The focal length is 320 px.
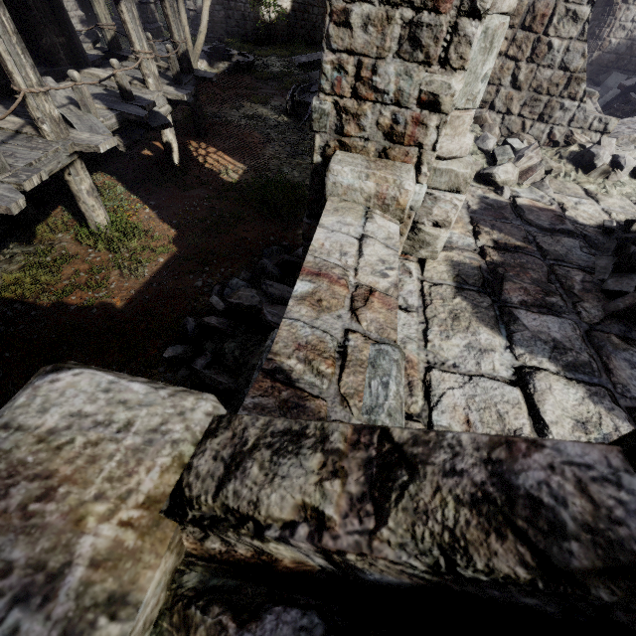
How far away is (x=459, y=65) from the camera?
2.77 m

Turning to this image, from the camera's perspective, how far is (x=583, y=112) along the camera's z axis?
7.17 meters

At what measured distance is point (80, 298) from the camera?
19.6 ft

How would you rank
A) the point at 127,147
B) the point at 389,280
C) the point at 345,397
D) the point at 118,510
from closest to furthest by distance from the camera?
the point at 118,510 → the point at 345,397 → the point at 389,280 → the point at 127,147

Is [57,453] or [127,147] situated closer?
[57,453]

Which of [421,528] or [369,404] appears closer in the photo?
[421,528]

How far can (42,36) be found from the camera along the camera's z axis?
7.65m

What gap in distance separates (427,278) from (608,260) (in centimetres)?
302

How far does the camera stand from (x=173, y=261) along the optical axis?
688 centimetres

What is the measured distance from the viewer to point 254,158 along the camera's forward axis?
35.1 feet

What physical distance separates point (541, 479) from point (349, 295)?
1847 millimetres

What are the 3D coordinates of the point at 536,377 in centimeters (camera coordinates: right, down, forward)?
(215, 58, 314)

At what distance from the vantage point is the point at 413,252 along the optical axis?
430cm

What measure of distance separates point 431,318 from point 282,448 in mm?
3264

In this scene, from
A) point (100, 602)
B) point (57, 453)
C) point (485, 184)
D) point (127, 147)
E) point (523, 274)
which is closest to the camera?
point (100, 602)

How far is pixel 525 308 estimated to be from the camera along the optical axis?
152 inches

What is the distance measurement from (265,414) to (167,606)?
821 mm

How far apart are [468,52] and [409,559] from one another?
363cm

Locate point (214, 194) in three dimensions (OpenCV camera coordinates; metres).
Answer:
(-2.93, -3.49, 8.96)

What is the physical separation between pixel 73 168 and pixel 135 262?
6.43 feet

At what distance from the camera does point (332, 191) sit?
3.21 meters

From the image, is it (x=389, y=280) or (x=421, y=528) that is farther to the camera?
(x=389, y=280)

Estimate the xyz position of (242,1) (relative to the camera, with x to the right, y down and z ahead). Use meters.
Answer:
(-5.54, -23.39, 23.50)
